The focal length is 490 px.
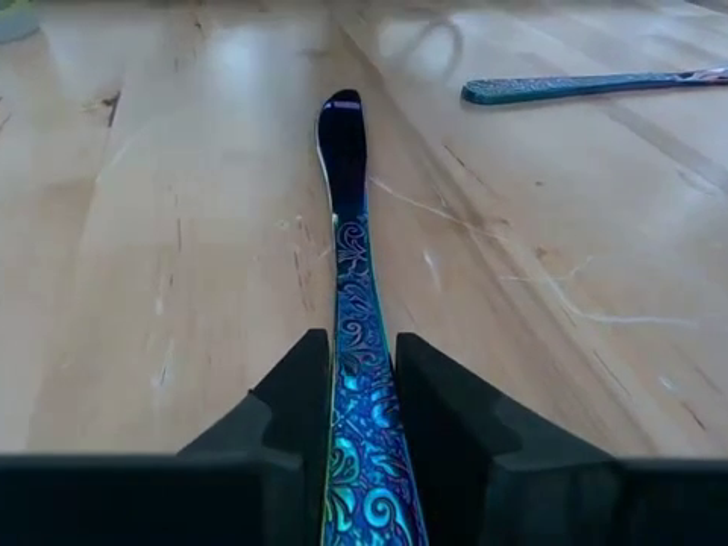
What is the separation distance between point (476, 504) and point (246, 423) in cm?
3.1

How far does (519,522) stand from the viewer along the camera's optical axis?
0.179 ft

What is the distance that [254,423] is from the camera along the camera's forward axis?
64 millimetres

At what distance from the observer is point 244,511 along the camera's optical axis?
0.113 feet

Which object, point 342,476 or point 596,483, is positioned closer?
point 596,483

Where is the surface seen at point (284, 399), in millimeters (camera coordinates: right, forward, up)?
(-12, 72, -19)

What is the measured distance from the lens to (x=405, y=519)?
0.08 metres

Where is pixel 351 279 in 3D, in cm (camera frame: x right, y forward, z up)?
(-0.4, 12.4, -0.2)

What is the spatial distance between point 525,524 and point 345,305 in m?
0.07

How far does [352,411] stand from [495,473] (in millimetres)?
36

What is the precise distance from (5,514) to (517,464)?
0.05 meters

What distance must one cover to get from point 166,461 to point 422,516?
0.06 meters

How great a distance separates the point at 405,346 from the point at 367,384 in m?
0.01

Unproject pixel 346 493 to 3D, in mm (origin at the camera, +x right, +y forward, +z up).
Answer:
(-3, 81, -36)

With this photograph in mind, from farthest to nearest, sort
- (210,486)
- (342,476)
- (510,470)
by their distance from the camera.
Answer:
(342,476) > (510,470) > (210,486)

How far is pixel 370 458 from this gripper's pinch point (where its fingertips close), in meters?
0.03

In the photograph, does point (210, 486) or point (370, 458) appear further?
point (370, 458)

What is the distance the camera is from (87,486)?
33 millimetres

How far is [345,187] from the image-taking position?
0.16 m

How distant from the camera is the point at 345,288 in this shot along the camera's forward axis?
0.398ft

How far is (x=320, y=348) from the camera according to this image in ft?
0.31

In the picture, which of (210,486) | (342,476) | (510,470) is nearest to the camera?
(210,486)

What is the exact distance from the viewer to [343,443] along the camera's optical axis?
0.09m

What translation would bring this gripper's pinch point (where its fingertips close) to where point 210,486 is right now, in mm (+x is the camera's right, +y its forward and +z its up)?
(-11, -76, 4)

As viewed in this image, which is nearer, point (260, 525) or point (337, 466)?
point (260, 525)
